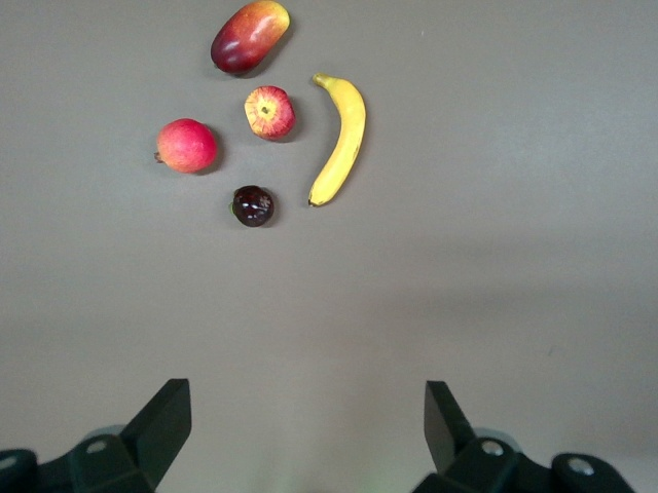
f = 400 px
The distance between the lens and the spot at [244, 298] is 0.634 m.
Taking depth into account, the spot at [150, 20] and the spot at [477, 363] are 0.725 m apart.
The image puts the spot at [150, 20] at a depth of 0.582 m.
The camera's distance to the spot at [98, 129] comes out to 0.604 m.
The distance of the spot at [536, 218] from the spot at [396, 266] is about 0.225 m.
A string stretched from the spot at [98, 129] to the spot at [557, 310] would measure 0.766 m.
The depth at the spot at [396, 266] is 0.621 m.
